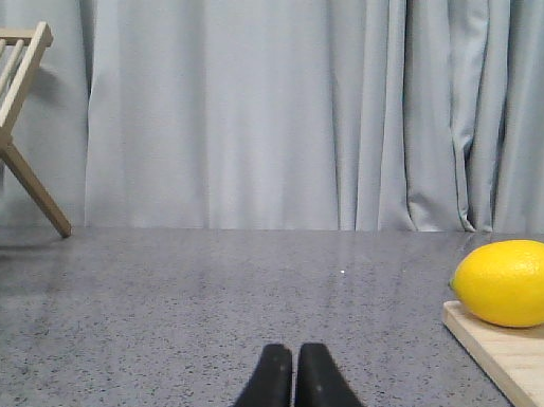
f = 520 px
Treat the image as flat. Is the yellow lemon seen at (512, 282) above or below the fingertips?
above
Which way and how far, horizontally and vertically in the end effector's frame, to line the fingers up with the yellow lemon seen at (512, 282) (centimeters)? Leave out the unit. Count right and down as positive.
(16, 9)
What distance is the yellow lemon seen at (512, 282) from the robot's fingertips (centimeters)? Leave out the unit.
31
